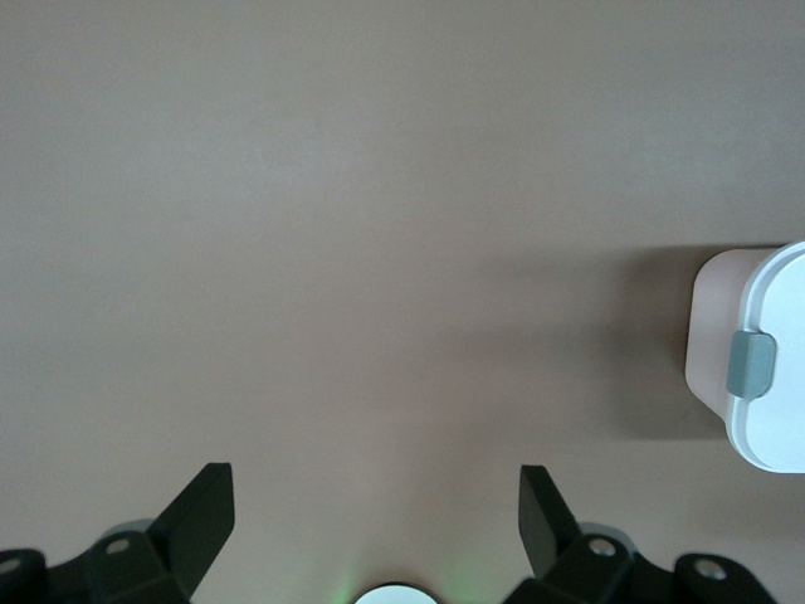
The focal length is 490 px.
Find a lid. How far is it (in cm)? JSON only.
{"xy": [767, 355], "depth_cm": 45.7}
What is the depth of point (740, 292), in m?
0.48
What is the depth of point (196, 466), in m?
0.67
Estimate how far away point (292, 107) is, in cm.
56.9
